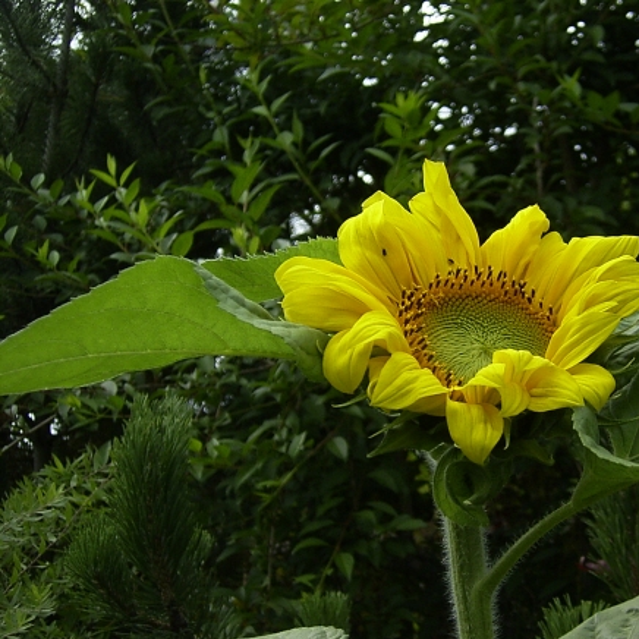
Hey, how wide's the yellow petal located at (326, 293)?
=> 26 mm
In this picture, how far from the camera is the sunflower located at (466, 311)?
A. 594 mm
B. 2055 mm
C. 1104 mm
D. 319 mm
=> A. 594 mm
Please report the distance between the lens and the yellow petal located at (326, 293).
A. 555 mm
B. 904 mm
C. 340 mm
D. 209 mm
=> A. 555 mm
